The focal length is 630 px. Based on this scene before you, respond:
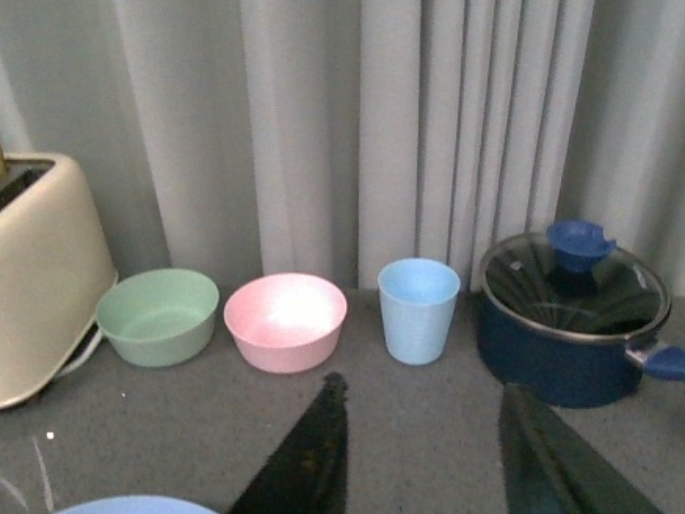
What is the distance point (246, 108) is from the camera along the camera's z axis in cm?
61.6

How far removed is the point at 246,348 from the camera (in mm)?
569

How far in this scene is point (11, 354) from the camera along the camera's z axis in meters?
0.519

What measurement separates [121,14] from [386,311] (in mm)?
344

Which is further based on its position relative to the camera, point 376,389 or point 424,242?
point 424,242

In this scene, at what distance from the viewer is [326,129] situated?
60.4 centimetres

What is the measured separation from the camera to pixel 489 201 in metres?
0.623

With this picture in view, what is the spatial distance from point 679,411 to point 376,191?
0.340 metres

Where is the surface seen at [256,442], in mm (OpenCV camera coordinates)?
(-70, 152, 512)

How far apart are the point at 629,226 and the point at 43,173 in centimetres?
58.3

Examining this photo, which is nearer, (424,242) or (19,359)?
(19,359)

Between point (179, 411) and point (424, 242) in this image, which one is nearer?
point (179, 411)

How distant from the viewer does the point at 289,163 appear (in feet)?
1.972

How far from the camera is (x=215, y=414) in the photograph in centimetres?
54.0

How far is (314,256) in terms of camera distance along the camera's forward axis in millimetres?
672

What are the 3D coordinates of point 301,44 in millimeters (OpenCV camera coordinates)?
(-36, -187, 550)

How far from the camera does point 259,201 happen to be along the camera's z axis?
64.4 centimetres

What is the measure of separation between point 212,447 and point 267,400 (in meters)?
0.066

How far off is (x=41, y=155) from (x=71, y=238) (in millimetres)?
96

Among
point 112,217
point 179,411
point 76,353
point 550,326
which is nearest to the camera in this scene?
point 550,326

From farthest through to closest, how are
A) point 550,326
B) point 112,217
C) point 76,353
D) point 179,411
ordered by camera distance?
point 112,217 → point 76,353 → point 179,411 → point 550,326

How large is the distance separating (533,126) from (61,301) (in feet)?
1.516

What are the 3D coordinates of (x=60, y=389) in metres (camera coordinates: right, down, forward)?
(-0.255, 0.120, 0.569)
